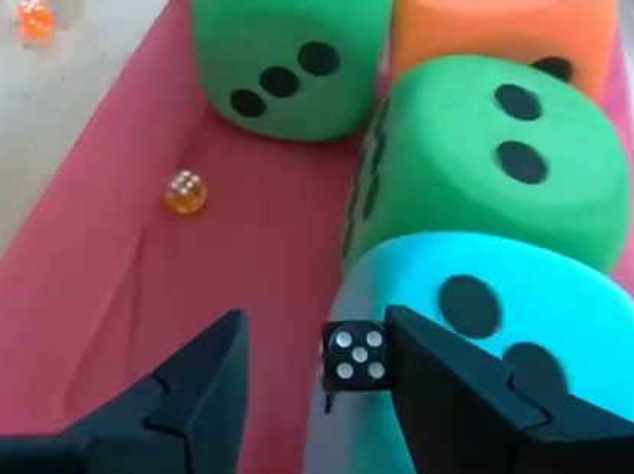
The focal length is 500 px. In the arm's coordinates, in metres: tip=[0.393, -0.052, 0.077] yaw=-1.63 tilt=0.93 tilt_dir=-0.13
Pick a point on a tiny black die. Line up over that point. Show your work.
Tiny black die: pixel (357, 355)
Where the gripper would land: (327, 337)
Offset right in the picture ~ 0.005 m
Offset up in the picture ~ -0.005 m
Picture right, in the arm's axes = (cos(yaw), sin(yaw)) = (cos(-1.63), sin(-1.63)) = (-0.059, -0.998)
Picture up, in the arm's axes = (-sin(yaw), cos(yaw)) = (0.998, -0.059)
Move = offset right * picture right + offset up * picture up = 0.005 * (-0.059, -0.998) + (-0.005) * (0.998, -0.059) = (-0.005, -0.005) m
Goal = tip + move = (0.393, -0.052) + (-0.005, -0.005) = (0.388, -0.057) m
Length of the move = sqrt((-0.005)**2 + (-0.005)**2) = 0.007 m
Lined up to begin with (within 0.02 m)? 0.007 < 0.02, so yes
